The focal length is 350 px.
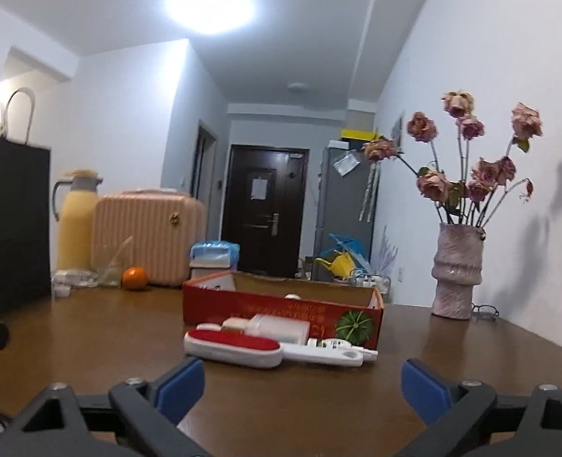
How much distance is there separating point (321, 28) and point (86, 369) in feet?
10.507

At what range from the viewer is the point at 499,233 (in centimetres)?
95.6

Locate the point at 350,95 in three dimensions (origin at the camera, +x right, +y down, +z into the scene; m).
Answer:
(0.788, -1.588, 3.935)

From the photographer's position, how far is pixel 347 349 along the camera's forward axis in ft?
1.446

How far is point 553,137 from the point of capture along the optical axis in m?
0.678

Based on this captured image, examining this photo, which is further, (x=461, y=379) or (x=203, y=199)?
(x=203, y=199)

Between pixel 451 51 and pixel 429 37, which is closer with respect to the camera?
pixel 451 51

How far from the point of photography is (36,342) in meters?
0.392

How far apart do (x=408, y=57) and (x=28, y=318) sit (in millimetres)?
2777

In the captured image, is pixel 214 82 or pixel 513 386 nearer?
pixel 513 386

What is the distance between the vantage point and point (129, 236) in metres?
0.873

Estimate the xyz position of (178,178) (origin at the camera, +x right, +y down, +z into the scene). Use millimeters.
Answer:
(-1050, -529, 3528)

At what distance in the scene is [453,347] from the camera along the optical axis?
0.550 meters

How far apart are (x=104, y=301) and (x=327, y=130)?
4.899 meters

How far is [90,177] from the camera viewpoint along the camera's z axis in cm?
93.9

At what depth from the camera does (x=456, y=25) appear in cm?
136.7

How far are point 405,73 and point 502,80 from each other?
5.626 feet

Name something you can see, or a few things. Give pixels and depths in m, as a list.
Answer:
- maybe red brush [234, 348]: 0.415 m
- bench [313, 408]: 0.321 m
